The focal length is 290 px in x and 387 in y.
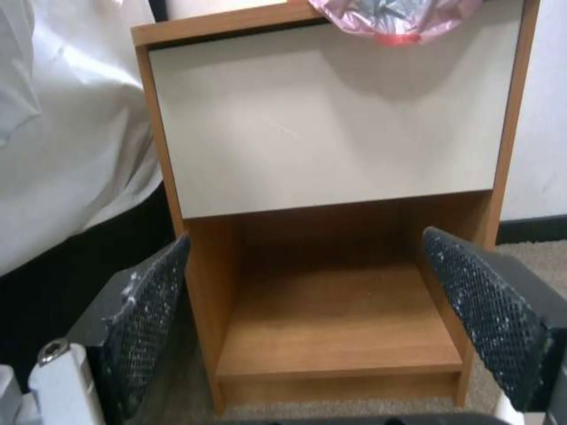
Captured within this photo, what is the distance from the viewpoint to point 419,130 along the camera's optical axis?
318mm

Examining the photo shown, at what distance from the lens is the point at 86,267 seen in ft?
1.224

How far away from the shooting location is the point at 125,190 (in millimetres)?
372

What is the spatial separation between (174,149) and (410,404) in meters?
0.468

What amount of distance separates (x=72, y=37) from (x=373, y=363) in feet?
1.692

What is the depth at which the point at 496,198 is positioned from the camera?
13.40 inches

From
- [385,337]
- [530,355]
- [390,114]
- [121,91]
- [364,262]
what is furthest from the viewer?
[364,262]

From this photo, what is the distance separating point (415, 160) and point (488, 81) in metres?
0.090

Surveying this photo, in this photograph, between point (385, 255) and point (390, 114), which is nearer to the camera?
point (390, 114)

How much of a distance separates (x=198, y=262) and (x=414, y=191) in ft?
0.974

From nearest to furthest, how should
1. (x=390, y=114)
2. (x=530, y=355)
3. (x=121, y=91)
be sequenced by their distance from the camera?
1. (x=530, y=355)
2. (x=390, y=114)
3. (x=121, y=91)

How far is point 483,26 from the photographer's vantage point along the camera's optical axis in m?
0.277

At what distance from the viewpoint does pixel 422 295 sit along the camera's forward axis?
21.55 inches

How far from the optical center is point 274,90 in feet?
1.022

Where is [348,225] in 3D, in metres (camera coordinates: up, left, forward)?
(-0.020, -0.162, 0.704)

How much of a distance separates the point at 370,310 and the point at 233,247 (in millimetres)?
291

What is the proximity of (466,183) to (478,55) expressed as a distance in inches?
4.17

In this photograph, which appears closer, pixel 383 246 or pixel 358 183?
pixel 358 183

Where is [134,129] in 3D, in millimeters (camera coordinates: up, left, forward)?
(91, 209, 406)

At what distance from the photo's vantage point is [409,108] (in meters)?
0.310

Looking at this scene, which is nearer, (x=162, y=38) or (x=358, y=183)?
(x=162, y=38)

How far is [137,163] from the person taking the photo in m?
0.411

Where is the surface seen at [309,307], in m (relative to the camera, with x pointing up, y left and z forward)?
(-0.135, -0.052, 0.559)
